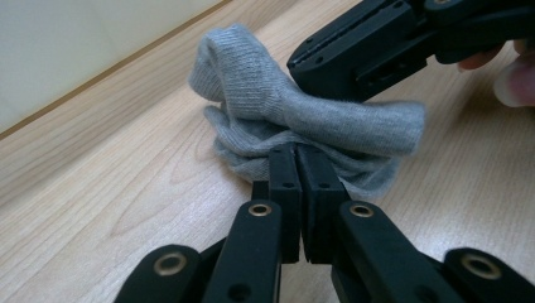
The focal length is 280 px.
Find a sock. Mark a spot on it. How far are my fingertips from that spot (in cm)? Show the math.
Where the fingertips would meet: at (291, 169), depth: about 11.4 cm
Sock: at (252, 81), depth: about 8.7 cm
Forward = object depth - fingertip depth = 8.7 - 11.4 = -2.7 cm
Right of the fingertips: about -1.4 cm
Down from the fingertips: about -3.0 cm
Total distance = sqrt(forward^2 + right^2 + down^2) = sqrt((-2.7)^2 + (-1.4)^2 + (-3.0)^2) = 4.3 cm
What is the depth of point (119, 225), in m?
0.11
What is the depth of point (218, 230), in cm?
11.1
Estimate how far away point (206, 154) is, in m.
0.13
